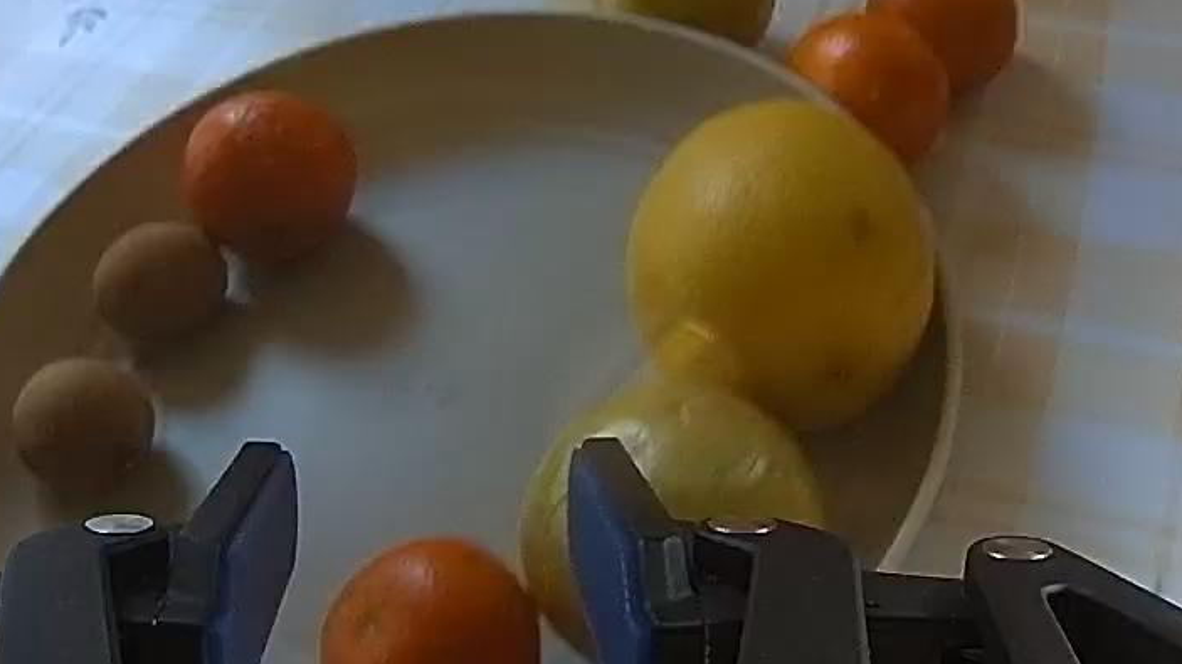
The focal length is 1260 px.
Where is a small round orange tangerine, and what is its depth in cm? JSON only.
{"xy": [427, 648], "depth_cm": 16.8}
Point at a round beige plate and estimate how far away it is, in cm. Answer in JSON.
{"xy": [491, 328], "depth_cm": 25.7}
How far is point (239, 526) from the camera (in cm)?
11.0
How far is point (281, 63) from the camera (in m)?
0.304
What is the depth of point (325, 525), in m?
0.230
